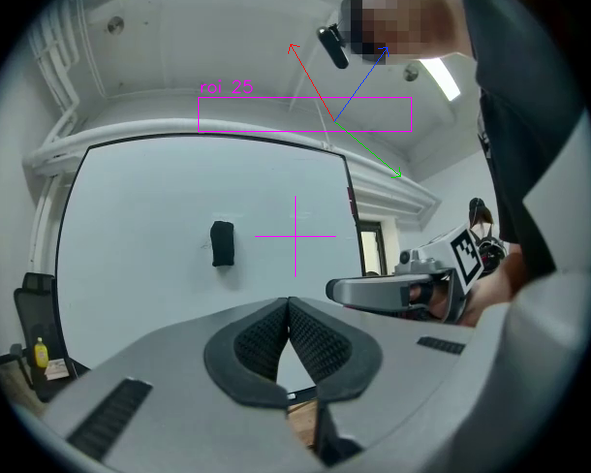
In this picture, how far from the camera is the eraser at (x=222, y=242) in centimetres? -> 35 centimetres
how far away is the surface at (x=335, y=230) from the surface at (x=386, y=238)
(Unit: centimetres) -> 222 centimetres
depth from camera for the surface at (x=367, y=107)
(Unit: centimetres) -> 164 centimetres
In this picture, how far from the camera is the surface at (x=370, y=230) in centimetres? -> 232 centimetres
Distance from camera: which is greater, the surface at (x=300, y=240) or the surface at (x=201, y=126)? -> The surface at (x=201, y=126)
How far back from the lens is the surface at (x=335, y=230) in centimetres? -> 52 centimetres
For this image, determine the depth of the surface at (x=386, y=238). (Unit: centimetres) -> 226 centimetres
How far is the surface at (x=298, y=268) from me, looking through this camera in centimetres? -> 45 centimetres
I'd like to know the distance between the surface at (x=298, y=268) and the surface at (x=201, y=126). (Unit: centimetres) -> 96 centimetres
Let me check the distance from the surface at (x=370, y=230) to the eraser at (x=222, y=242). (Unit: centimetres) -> 246 centimetres
